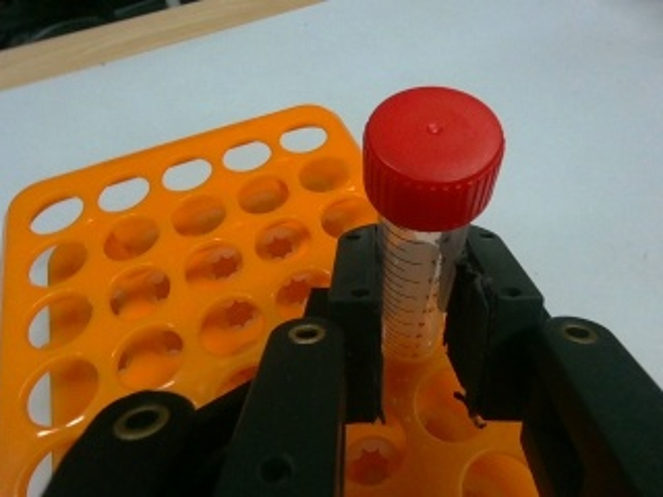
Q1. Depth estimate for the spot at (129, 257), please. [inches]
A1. 6.2 inches.

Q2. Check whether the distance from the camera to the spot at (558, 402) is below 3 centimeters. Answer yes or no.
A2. No.

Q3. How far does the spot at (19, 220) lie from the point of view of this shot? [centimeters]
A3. 16.1 centimeters.

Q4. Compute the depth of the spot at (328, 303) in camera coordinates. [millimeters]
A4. 77 millimeters.

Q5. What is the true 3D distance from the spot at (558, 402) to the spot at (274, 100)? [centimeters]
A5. 24.5 centimeters.

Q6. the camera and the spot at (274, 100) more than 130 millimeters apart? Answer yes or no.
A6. Yes.

